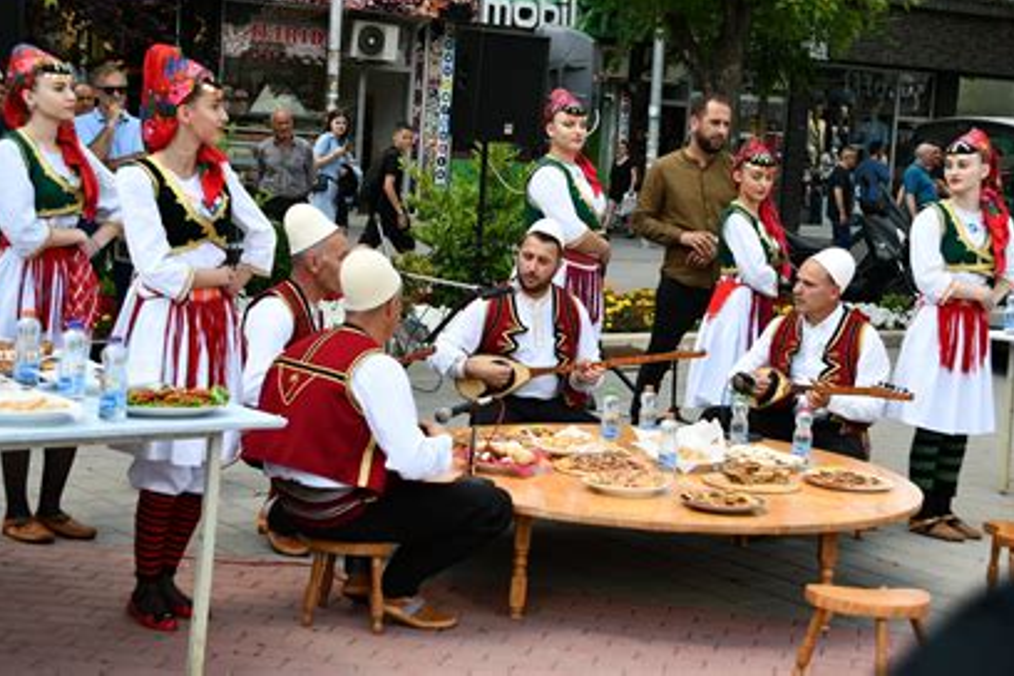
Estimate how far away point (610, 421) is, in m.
7.289
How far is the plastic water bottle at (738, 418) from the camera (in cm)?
733.6
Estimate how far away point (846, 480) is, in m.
6.705
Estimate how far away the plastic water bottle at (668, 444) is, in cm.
683.2
